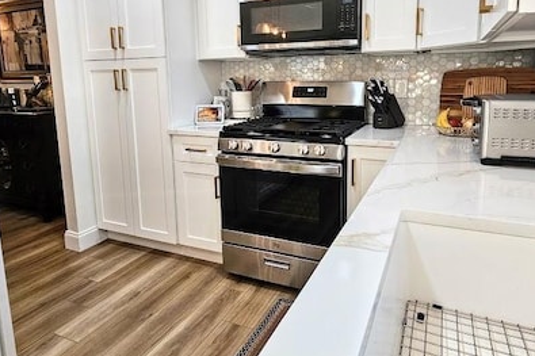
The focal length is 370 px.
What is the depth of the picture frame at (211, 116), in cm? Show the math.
Endpoints: (195, 115), (225, 115)
Physical span ≈ 20.2 cm
Span in pixels = 225 − 195 = 30 px
Depth = focal length × physical span ÷ span in pixels = 370 × 20.2 ÷ 30 = 249.1 cm
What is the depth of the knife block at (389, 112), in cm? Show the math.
Endpoints: (388, 92), (388, 128)
Physical span ≈ 22.2 cm
Span in pixels = 128 − 92 = 36 px
Depth = focal length × physical span ÷ span in pixels = 370 × 22.2 ÷ 36 = 228.2 cm
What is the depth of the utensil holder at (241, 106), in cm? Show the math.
Endpoints: (242, 90), (242, 118)
Physical span ≈ 20.1 cm
Span in pixels = 118 − 90 = 28 px
Depth = focal length × physical span ÷ span in pixels = 370 × 20.1 ÷ 28 = 265.6 cm
